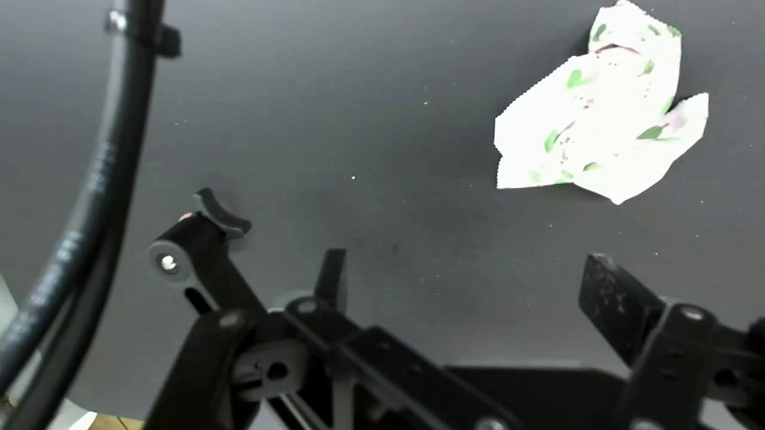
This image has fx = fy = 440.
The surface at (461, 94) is 0 cm above the table.
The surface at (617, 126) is 7 cm above the table.
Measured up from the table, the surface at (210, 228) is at 21 cm.
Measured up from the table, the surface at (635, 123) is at 7 cm.
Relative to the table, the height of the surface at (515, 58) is 0 cm.
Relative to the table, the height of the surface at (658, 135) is 2 cm.
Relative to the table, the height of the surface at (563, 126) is 6 cm.
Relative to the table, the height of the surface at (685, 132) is 3 cm.
